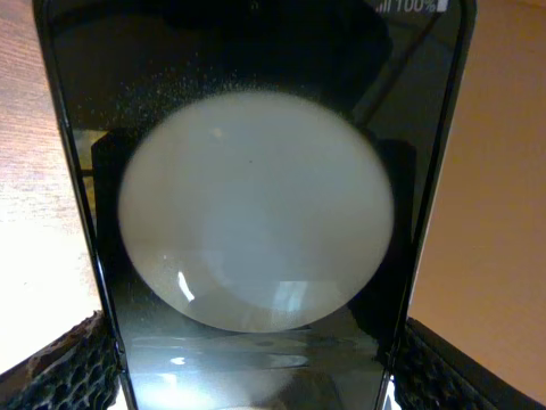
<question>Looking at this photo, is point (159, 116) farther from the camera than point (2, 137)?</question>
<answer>no</answer>
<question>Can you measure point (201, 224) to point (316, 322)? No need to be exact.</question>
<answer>Looks like 37 mm.</answer>
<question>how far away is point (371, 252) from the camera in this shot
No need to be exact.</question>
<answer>I'd estimate 83 mm.</answer>
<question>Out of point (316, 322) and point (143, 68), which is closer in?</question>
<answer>Point (143, 68) sits closer.</answer>
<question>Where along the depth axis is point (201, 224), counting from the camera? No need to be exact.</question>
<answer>Somewhere near 78 mm.</answer>
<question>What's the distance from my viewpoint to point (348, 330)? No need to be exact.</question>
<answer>That's 91 mm.</answer>
